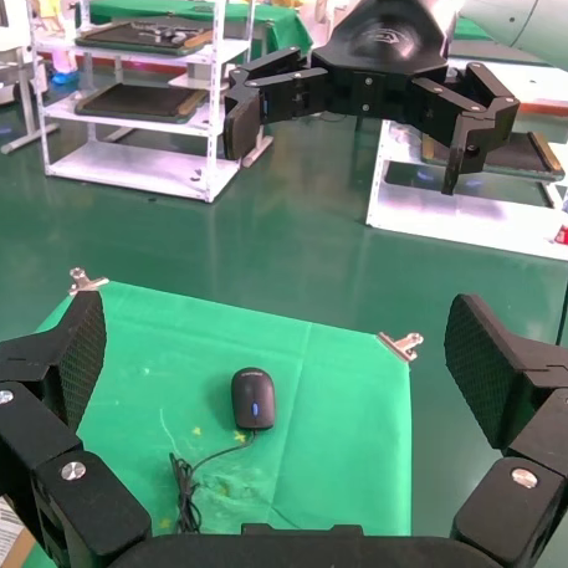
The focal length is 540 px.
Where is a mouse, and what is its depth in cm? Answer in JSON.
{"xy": [252, 399], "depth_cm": 72.9}
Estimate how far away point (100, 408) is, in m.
0.743
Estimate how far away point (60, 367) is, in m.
0.120
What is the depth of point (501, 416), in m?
0.126
